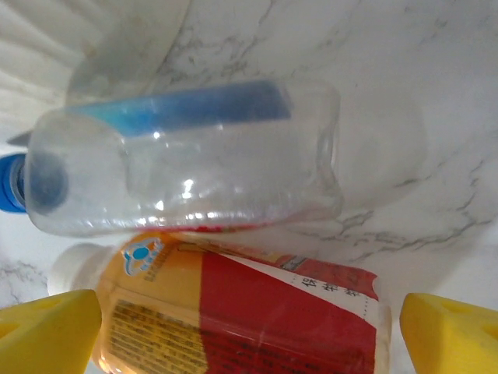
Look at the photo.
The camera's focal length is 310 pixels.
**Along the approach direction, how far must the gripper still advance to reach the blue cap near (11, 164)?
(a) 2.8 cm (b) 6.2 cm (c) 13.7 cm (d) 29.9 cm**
(b)

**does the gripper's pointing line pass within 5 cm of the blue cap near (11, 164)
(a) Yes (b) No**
(b)

